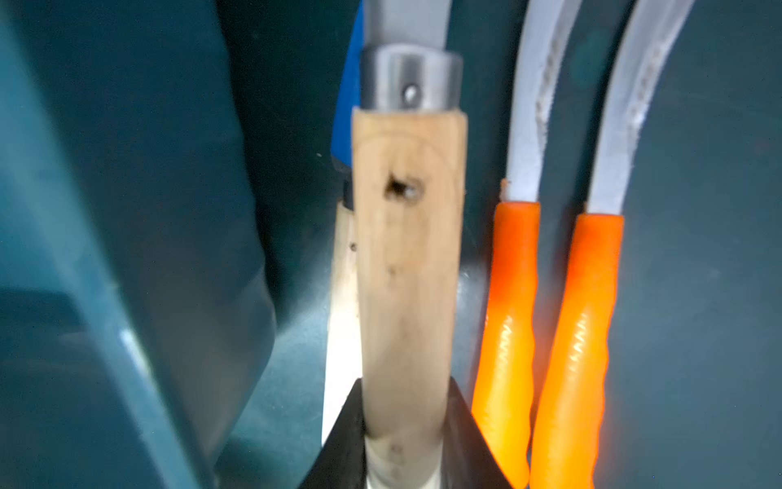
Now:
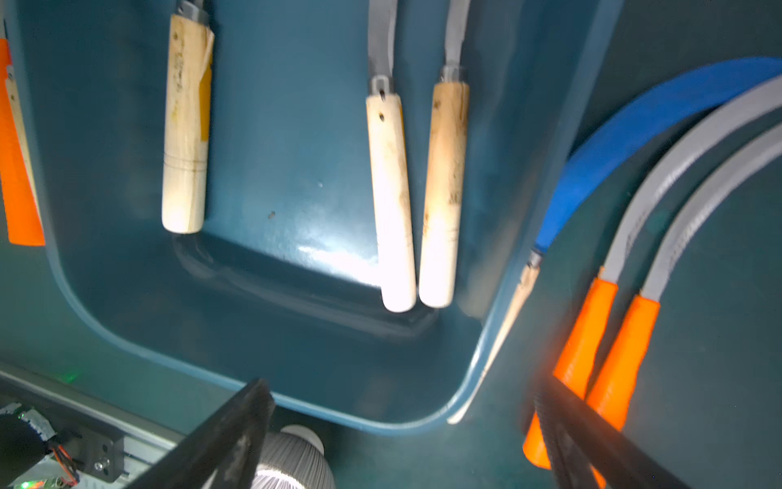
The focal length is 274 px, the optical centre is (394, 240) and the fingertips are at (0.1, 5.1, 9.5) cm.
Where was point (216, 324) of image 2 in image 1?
out of view
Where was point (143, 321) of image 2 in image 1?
out of view
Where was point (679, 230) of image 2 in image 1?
[633, 66]
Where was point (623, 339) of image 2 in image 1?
[572, 311]
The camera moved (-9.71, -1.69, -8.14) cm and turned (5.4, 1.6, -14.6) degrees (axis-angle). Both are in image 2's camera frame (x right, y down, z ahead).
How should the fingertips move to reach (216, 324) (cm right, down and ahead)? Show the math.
In image 1: out of view, so can't triangulate
Depth by eye: about 18.3 cm
Right of the camera: about -12.0 cm
Down from the camera: about 5.3 cm
From the fingertips = (right, down, depth) - fingertips = (-12.0, 5.3, 18.3) - (0.1, 5.1, 9.5) = (-12.1, 0.2, 8.8) cm
Is that point where the fingertips would close? no
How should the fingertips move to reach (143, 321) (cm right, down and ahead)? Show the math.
In image 1: out of view, so can't triangulate
Depth by eye: about 17.0 cm
Right of the camera: about -15.6 cm
Down from the camera: about 4.7 cm
From the fingertips = (right, down, depth) - fingertips = (-15.6, 4.7, 17.0) - (0.1, 5.1, 9.5) = (-15.7, -0.4, 7.5) cm
Is that point where the fingertips would close? no
